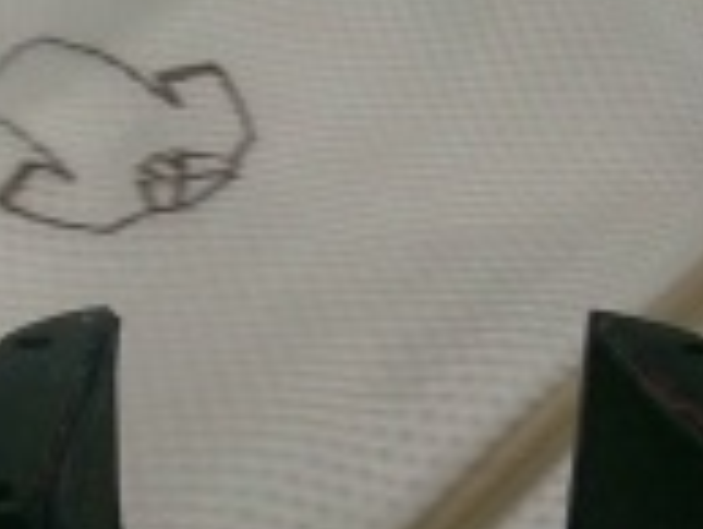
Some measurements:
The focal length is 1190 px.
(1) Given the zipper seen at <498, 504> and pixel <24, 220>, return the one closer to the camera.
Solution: zipper seen at <498, 504>
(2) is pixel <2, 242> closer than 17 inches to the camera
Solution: yes
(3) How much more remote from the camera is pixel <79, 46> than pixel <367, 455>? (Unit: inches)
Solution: 2.8
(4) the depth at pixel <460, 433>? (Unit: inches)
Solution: 8.4
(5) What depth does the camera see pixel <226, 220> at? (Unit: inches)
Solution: 9.7
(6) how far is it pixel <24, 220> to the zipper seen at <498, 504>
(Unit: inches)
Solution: 4.3
